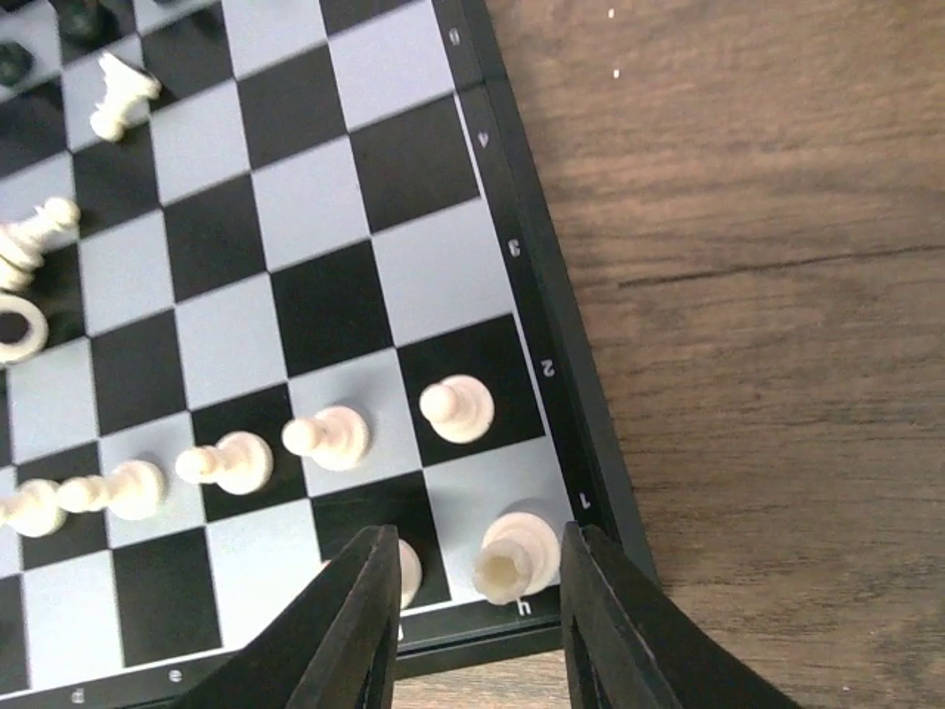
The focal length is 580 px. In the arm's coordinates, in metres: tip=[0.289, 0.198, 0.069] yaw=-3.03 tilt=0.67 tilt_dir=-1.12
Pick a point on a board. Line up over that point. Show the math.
Board: pixel (316, 229)
Spot straight below the gripper: (498, 550)
Gap right in the image ≈ -0.055 m
Gap up in the image ≈ 0.080 m
Image right, in the arm's axes = (cos(yaw), sin(yaw)) = (cos(-3.03), sin(-3.03)) = (-0.994, -0.111)
Image up, in the arm's axes = (-sin(yaw), cos(yaw)) = (0.111, -0.994)
Move = gap right × image right + gap up × image up = -0.055 × (-0.994, -0.111) + 0.080 × (0.111, -0.994) = (0.064, -0.073) m
New position = tip + move = (0.289, 0.198) + (0.064, -0.073) = (0.353, 0.125) m
Distance to move = √(0.064² + (-0.073)²) = 0.097 m
Lined up before the move (within 0.02 m)? 0.097 ≥ 0.02, so no
